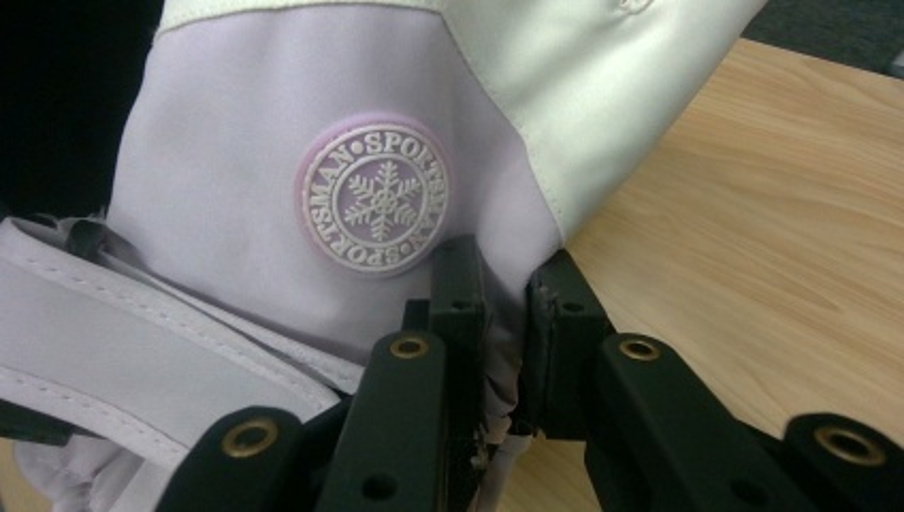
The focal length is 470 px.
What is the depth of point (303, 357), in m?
0.09
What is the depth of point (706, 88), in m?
0.35
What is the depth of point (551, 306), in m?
0.08
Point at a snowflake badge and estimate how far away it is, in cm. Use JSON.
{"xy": [372, 178], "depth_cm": 8.9}
